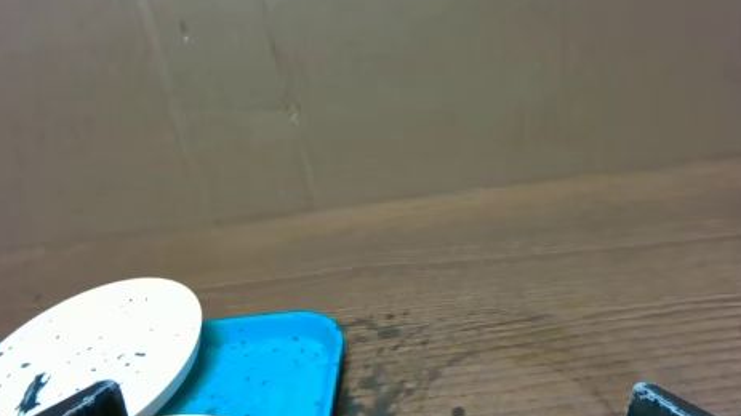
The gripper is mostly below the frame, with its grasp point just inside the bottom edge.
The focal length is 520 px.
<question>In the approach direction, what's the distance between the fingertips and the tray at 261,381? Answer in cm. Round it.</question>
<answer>The tray at 261,381: 22 cm.</answer>
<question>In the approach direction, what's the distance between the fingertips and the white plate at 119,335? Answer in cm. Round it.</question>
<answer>The white plate at 119,335: 28 cm.</answer>
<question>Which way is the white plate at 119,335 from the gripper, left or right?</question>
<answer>Left for the white plate at 119,335.</answer>
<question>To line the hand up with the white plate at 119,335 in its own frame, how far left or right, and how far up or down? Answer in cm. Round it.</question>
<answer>Shift 22 cm to the left and 20 cm down.</answer>
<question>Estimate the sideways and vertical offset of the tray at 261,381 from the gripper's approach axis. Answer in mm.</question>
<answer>The alignment correction needed for the tray at 261,381 in the tool frame is 82 mm to the left and 191 mm down.</answer>
